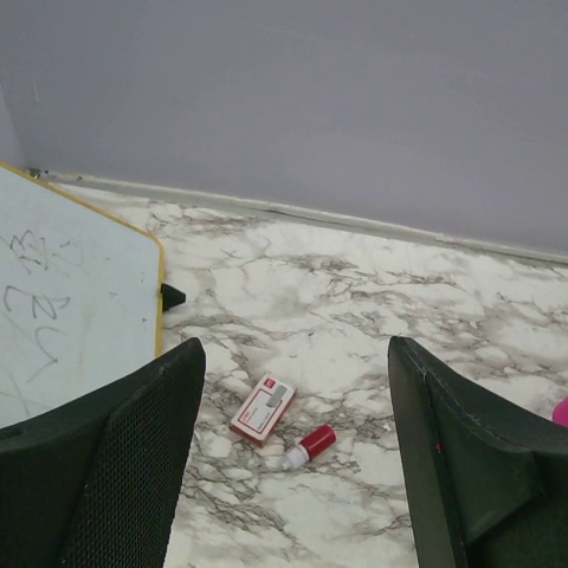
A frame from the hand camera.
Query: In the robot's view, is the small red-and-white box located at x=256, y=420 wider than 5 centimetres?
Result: nope
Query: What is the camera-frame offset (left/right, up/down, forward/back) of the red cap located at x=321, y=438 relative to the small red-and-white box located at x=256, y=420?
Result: right 6.2 centimetres, down 1.6 centimetres, back 0.3 centimetres
